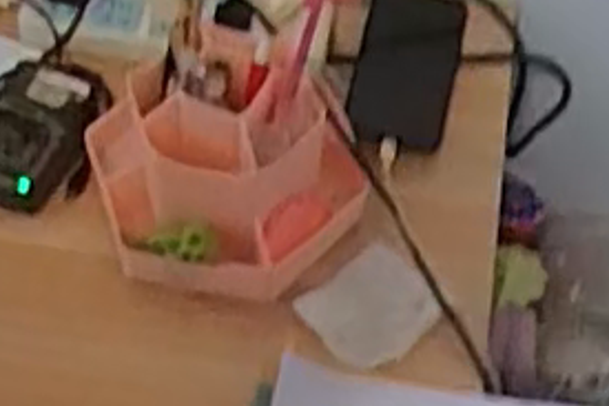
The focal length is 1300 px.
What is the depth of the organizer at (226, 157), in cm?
86.8
